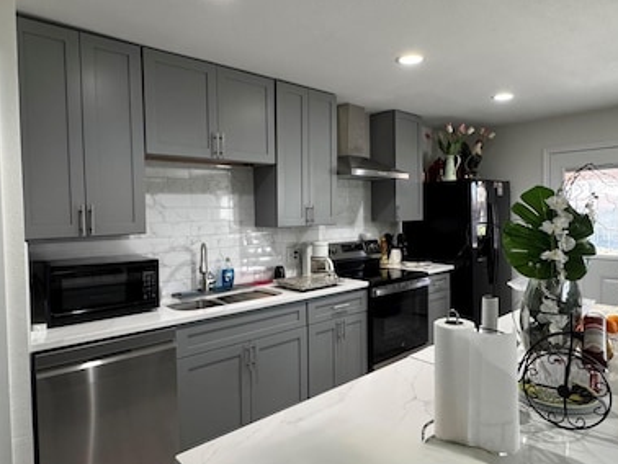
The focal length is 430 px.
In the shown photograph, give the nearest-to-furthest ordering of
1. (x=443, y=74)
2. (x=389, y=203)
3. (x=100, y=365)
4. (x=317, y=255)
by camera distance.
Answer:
(x=100, y=365)
(x=443, y=74)
(x=317, y=255)
(x=389, y=203)

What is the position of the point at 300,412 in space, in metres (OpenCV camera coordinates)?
(-0.02, 0.51, 1.25)

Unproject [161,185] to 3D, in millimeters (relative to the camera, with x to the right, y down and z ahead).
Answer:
(-938, -302, 2862)

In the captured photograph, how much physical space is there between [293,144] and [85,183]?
4.74 ft

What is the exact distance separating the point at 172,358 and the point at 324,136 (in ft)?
6.56

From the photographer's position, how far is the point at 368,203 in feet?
14.3

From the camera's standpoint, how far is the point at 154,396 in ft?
7.36

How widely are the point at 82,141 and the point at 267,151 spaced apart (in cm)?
116

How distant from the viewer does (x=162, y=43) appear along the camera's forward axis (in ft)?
7.92

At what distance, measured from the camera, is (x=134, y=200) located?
2429 millimetres

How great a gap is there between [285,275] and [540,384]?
2.44 meters

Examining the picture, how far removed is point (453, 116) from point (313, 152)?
184 cm

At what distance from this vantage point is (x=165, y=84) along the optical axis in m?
2.53

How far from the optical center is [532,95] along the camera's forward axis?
347 centimetres

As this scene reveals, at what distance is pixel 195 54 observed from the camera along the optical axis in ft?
8.49

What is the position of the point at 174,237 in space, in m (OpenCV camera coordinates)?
(-0.87, 0.03, 2.93)

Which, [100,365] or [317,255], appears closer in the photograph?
[100,365]

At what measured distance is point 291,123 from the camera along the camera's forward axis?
3.19 m

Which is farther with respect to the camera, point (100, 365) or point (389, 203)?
point (389, 203)

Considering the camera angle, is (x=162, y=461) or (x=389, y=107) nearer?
(x=162, y=461)

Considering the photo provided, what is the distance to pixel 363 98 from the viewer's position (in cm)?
363

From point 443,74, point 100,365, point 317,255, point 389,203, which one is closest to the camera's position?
point 100,365

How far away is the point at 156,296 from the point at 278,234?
1260mm
